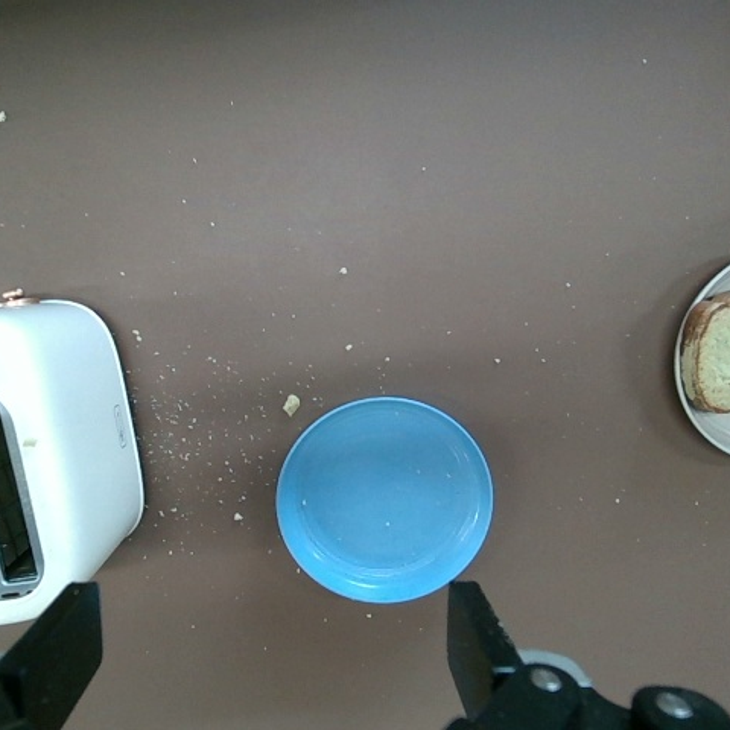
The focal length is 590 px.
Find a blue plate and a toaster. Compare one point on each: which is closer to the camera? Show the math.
Blue plate: pixel (385, 482), depth ~ 55.5 cm
Toaster: pixel (20, 376), depth ~ 38.9 cm
Comparison: 38.9 < 55.5
Closer: toaster
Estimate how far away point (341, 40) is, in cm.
50.3
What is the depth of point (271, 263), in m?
0.533
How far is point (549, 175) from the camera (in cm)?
51.7
